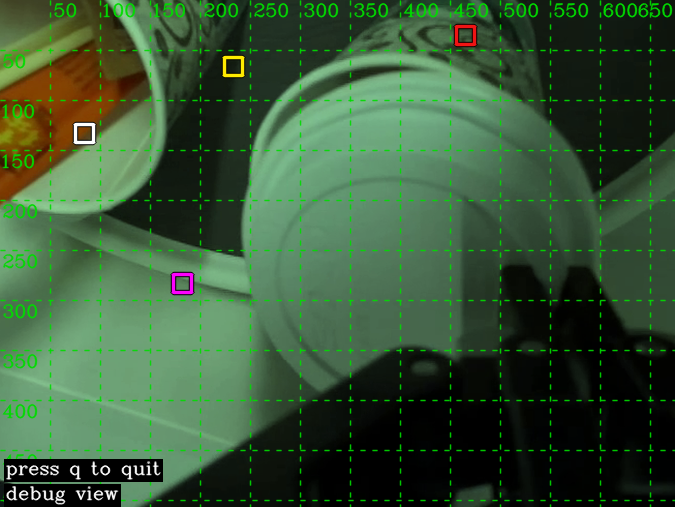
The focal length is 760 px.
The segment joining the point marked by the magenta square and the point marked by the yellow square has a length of 12.2 cm.
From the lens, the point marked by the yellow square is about 32.4 cm away.
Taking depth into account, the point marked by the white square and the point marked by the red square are 12.6 cm apart.
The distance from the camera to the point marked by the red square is 21.0 cm.
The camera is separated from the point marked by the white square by 25.1 cm.
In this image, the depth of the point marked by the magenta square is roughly 39.5 cm.
